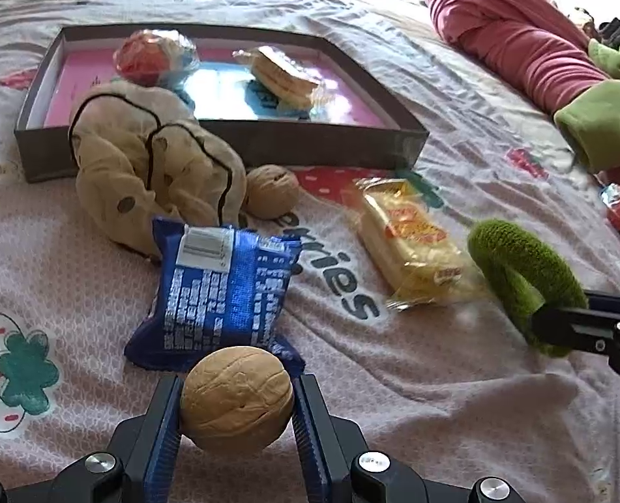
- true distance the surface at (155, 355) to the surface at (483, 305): 170 millimetres
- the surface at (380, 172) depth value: 307 millimetres
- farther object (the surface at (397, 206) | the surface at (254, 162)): The surface at (254, 162)
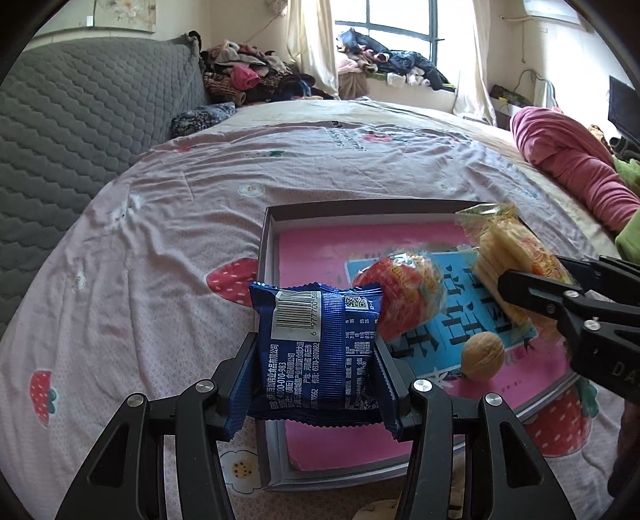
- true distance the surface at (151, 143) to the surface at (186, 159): 420 millimetres
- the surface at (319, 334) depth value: 105 millimetres
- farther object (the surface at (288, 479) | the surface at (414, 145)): The surface at (414, 145)
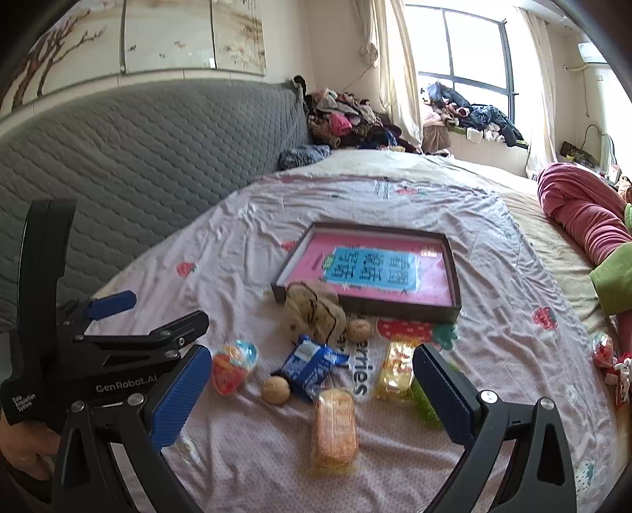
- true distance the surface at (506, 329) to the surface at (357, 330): 240 millimetres
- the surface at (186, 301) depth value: 405 millimetres
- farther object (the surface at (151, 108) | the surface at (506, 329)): The surface at (151, 108)
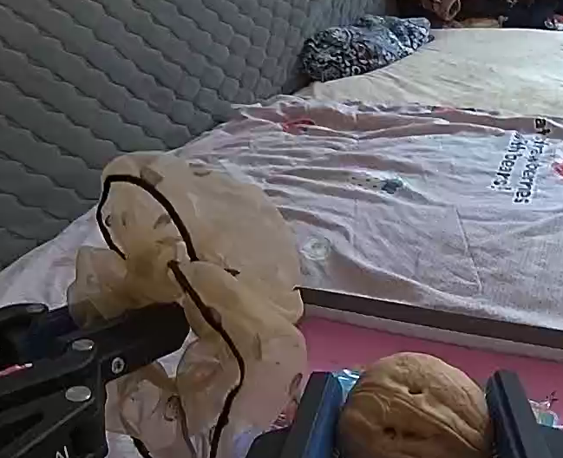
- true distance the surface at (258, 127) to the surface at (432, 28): 994 millimetres
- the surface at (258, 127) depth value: 879 millimetres
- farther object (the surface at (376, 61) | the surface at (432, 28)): The surface at (432, 28)
